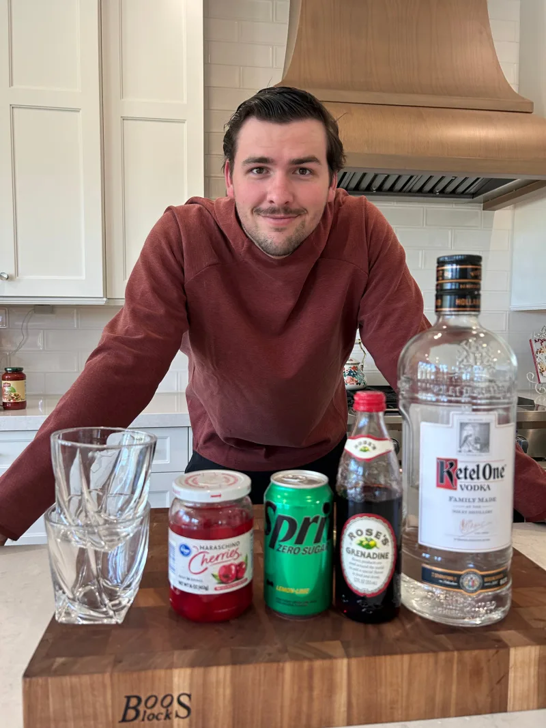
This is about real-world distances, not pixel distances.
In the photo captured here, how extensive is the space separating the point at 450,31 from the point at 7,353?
2157 millimetres

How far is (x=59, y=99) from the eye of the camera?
1953 millimetres

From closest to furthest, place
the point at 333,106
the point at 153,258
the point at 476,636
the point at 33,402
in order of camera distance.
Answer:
the point at 476,636, the point at 153,258, the point at 333,106, the point at 33,402

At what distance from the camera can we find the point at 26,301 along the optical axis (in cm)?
204

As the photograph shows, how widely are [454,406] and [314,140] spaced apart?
2.30 ft

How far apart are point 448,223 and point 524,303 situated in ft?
1.61

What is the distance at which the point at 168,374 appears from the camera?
7.89 ft

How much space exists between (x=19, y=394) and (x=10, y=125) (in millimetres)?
960

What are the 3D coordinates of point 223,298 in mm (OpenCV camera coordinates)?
(-98, -129, 1090)

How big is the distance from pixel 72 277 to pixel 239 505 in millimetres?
1723

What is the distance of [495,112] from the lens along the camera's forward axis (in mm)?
1928

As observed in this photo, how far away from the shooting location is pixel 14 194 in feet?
6.48

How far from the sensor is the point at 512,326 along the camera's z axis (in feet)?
8.46

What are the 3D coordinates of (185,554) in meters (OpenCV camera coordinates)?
(-0.08, 0.18, 0.51)

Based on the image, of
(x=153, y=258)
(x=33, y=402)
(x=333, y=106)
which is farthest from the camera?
(x=33, y=402)

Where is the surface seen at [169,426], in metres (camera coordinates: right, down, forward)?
(-0.35, 0.21, 1.89)

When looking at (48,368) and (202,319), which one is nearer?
(202,319)

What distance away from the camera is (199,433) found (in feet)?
4.49

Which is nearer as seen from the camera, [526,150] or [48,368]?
[526,150]

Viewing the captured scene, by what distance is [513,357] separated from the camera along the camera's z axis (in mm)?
569

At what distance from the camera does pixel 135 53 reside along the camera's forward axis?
2.01m

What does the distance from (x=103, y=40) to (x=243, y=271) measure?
4.65 ft
